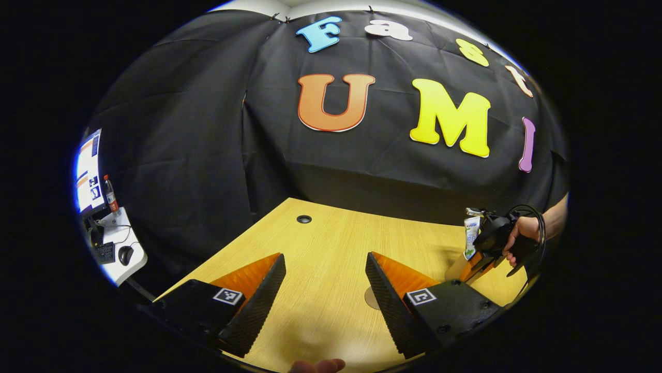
What distance is the light wooden desk at 320,290 from the camera at? A rough figure will do. Use a full sentence.
In camera coordinates, the light wooden desk at 320,290 has a depth of 30 cm.
does the camera sit more than 120 cm from the point at 212,211
(yes/no)
no
I need to know which of the point at 194,156 and the cup at 456,268 is farther from the camera. Use a full sentence.
Between the point at 194,156 and the cup at 456,268, the greater distance from the camera belongs to the point at 194,156.
